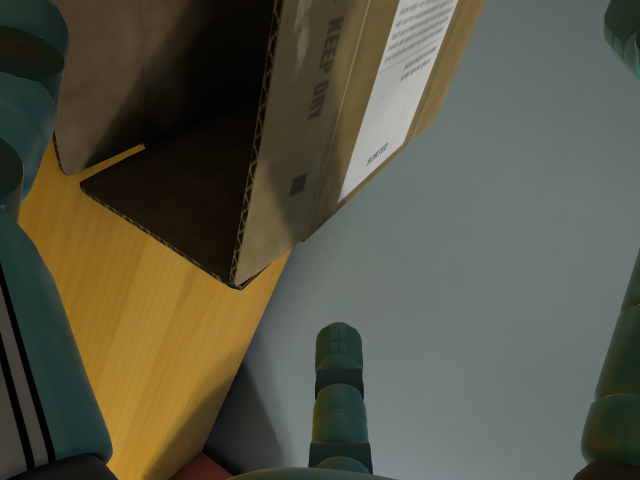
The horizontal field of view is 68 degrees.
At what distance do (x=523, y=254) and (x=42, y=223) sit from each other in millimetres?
332

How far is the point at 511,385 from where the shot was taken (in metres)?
0.394

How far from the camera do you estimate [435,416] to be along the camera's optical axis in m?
0.423

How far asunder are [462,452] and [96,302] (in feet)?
1.124

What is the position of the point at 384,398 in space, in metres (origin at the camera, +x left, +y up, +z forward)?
(-0.060, -0.147, 0.439)

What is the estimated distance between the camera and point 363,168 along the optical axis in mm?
192

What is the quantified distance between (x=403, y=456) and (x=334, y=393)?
1.064ft

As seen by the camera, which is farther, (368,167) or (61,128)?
(368,167)

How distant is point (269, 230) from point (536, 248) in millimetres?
294

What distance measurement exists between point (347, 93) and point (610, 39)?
0.065 m

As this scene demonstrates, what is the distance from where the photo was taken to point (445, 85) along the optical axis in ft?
0.799

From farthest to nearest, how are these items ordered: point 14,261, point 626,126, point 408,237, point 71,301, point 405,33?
1. point 408,237
2. point 626,126
3. point 71,301
4. point 405,33
5. point 14,261

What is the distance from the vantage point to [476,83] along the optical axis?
0.369m

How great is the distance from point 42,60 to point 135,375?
236mm

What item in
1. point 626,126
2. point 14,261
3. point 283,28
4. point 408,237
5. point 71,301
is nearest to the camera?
point 14,261

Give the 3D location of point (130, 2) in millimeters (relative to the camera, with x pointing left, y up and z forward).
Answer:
(61, 77, 153)

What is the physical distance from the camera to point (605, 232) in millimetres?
351

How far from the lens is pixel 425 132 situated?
0.389m

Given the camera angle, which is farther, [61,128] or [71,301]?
[71,301]

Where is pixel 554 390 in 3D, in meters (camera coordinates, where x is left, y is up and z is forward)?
(-0.189, -0.121, 0.382)

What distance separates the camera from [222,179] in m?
0.187

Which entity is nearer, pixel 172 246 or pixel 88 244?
pixel 172 246

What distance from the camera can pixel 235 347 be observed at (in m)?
0.433
